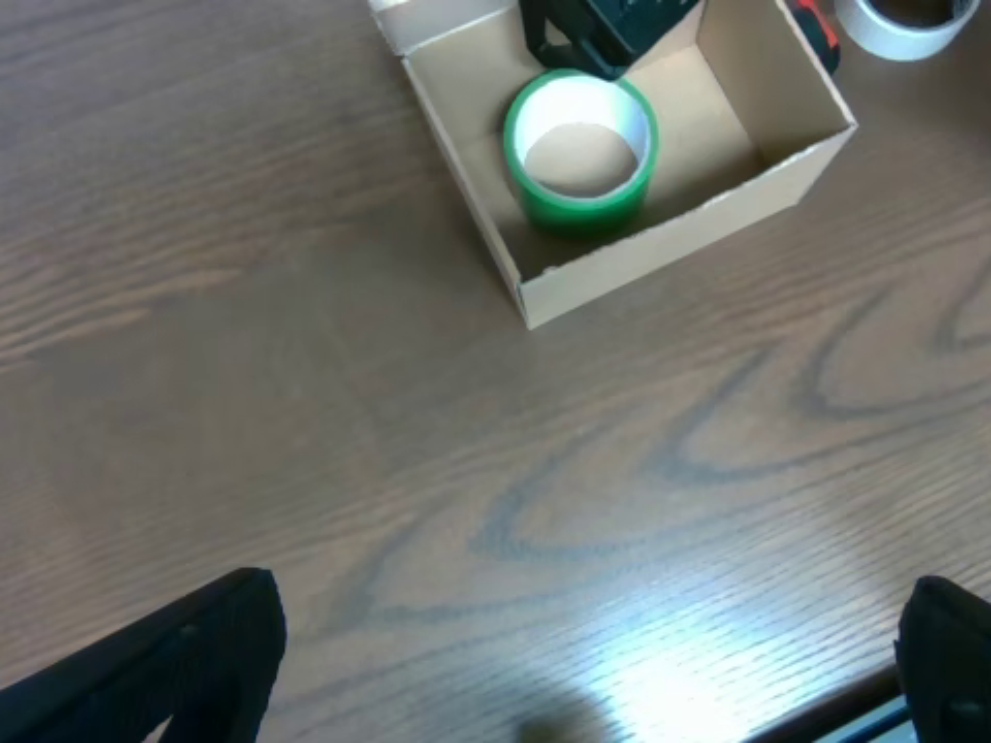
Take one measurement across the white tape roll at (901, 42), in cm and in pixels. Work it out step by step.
Actual size ≈ 7.0 cm
Opposite edges: (845, 30), (958, 30)
Size in the image = 958 - 845 = 113 px
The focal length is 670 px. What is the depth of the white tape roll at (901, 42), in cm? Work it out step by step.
Depth = focal length * actual size / size in the image = 670 * 7.0 / 113 = 41.5 cm
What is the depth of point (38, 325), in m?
0.411
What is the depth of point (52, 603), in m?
0.385
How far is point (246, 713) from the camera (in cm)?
8.8
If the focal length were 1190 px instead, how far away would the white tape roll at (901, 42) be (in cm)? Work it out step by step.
Depth = focal length * actual size / size in the image = 1190 * 7.0 / 113 = 73.7 cm
